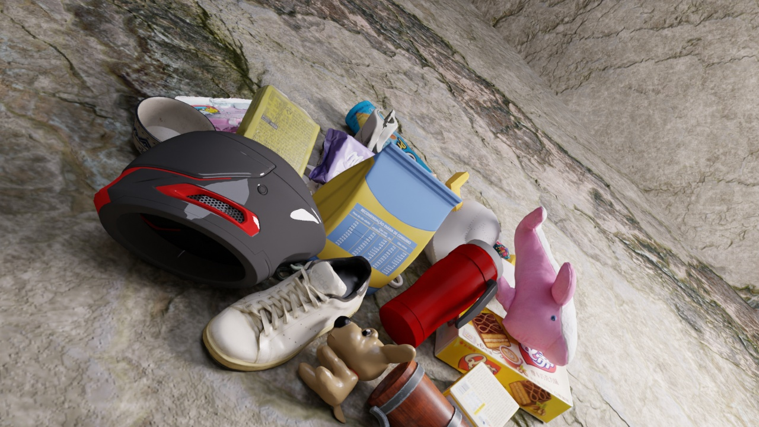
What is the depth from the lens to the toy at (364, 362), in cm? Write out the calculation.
Edge pixels: (334, 417), (411, 345)
Physical size parallel to the image plane ~ 13.0 cm
Size in the image = sqrt((411 - 334)**2 + (417 - 345)**2) = 105 px
Focal length ~ 540 px
Distance = focal length * physical size / size in the image = 540 * 13.0 / 105 = 66.9 cm
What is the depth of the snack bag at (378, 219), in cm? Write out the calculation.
Edge pixels: (407, 153), (322, 259)
Physical size parallel to the image plane ~ 19.6 cm
Size in the image = sqrt((407 - 322)**2 + (259 - 153)**2) = 136 px
Distance = focal length * physical size / size in the image = 540 * 19.6 / 136 = 77.8 cm
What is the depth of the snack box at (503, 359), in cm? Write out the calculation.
Edge pixels: (441, 325), (572, 406)
Physical size parallel to the image plane ~ 25.0 cm
Size in the image = sqrt((572 - 441)**2 + (406 - 325)**2) = 154 px
Distance = focal length * physical size / size in the image = 540 * 25.0 / 154 = 87.7 cm
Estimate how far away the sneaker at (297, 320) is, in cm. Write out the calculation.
Edge pixels: (210, 355), (371, 270)
Physical size parallel to the image plane ~ 22.5 cm
Size in the image = sqrt((371 - 210)**2 + (355 - 270)**2) = 182 px
Distance = focal length * physical size / size in the image = 540 * 22.5 / 182 = 66.8 cm
